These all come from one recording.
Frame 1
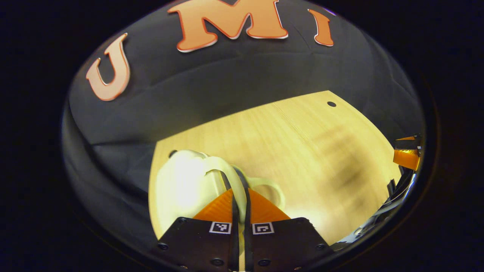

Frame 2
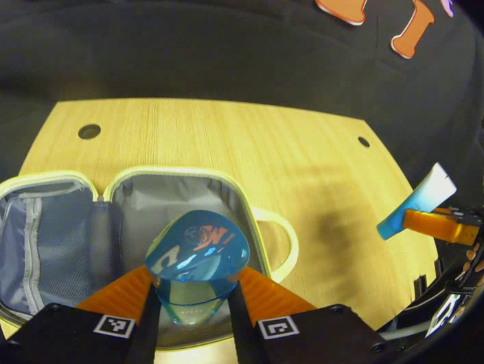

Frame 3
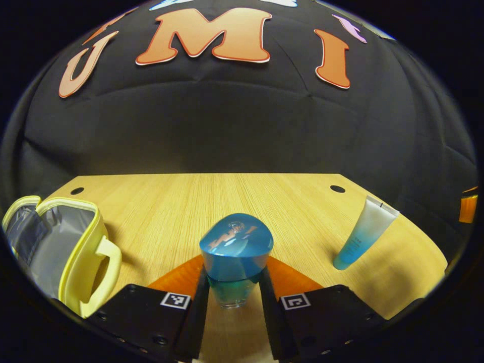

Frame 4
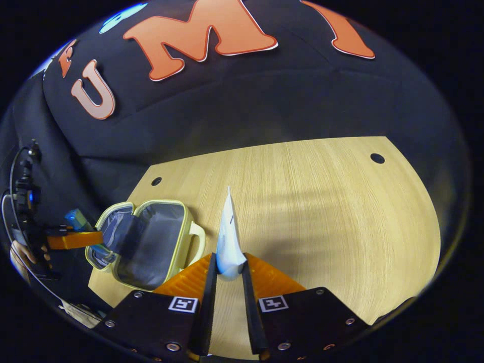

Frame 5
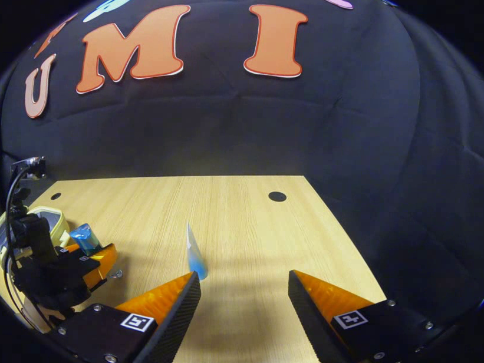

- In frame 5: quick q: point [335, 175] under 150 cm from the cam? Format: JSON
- {"estimate": true}
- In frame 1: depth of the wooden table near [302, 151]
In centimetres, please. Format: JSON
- {"estimate_cm": 38.4}
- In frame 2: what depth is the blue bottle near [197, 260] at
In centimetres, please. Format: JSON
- {"estimate_cm": 9.0}
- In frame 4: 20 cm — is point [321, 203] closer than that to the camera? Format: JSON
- {"estimate": false}
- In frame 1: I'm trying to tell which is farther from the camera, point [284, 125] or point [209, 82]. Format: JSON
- {"estimate": "point [284, 125]"}
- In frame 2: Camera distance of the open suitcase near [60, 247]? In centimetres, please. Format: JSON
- {"estimate_cm": 21.1}
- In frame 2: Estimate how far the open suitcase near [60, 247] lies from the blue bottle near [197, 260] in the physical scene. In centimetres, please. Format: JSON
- {"estimate_cm": 26.1}
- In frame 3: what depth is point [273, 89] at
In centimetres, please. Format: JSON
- {"estimate_cm": 37.4}
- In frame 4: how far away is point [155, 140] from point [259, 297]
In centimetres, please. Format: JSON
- {"estimate_cm": 66.7}
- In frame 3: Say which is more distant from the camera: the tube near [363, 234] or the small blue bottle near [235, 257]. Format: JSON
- {"estimate": "tube"}
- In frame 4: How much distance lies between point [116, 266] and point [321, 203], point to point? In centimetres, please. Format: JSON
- {"estimate_cm": 59.9}
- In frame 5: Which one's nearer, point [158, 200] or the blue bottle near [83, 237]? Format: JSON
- {"estimate": "blue bottle near [83, 237]"}
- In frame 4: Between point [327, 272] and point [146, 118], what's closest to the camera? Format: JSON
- {"estimate": "point [327, 272]"}
